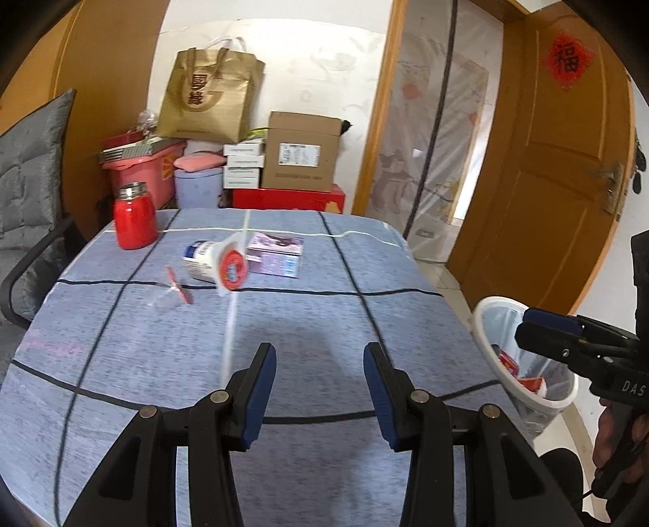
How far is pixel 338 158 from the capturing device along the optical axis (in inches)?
35.73

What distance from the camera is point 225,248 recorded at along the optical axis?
26.4 centimetres

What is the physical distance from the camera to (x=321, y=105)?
77.5 centimetres

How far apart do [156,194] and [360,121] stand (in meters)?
0.794

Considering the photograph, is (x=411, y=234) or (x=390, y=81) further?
(x=411, y=234)

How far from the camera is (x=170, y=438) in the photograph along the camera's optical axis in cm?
5.8

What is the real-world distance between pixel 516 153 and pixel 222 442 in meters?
1.486

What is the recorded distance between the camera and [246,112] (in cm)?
62.5

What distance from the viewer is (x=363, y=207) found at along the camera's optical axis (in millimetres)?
1041

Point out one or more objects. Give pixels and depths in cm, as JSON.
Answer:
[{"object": "bin", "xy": [527, 365], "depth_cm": 35.2}, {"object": "tipped yogurt cup", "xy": [211, 264], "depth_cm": 24.8}, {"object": "red jar", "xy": [134, 221], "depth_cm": 30.7}, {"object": "small lilac carton", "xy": [276, 253], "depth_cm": 30.7}]

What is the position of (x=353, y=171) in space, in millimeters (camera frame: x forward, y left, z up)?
(949, -130, 459)

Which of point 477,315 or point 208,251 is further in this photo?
point 477,315

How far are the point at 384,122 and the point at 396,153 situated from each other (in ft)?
1.196

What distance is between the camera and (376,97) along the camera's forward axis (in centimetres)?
75.9

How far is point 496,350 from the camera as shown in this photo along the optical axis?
0.358 m

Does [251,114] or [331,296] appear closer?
[331,296]

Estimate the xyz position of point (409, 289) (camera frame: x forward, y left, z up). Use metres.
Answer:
(0.335, -0.124, -0.009)

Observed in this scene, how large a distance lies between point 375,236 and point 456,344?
11.03 inches
